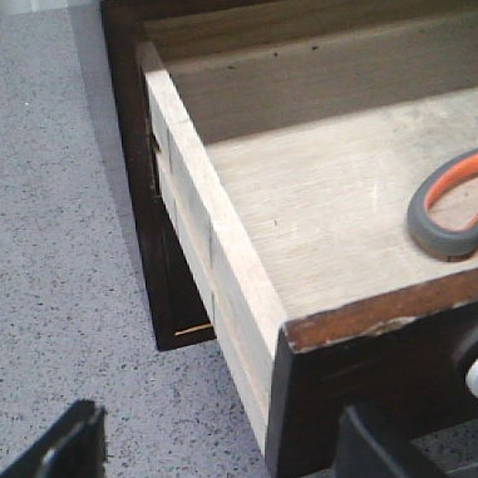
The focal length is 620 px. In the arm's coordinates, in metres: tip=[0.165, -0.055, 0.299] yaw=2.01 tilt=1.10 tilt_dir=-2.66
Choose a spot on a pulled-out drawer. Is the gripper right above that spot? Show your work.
Pulled-out drawer: at (233, 275)
Going straight down, the gripper lands: below the image
Error right in the image ≈ 0.002 m
Error up in the image ≈ 0.064 m
Image right, in the arm's axes = (cos(yaw), sin(yaw)) = (cos(2.01), sin(2.01)) = (-0.425, 0.905)
Image up, in the arm's axes = (-sin(yaw), cos(yaw)) = (-0.905, -0.425)
Move = error right × image right + error up × image up = 0.002 × (-0.425, 0.905) + 0.064 × (-0.905, -0.425) = (-0.059, -0.025) m
New position = tip + move = (0.165, -0.055) + (-0.059, -0.025) = (0.106, -0.080) m
Distance to move = √((-0.059)² + (-0.025)²) = 0.064 m
Lined up (within 0.02 m)? 0.064 ≥ 0.02, so no
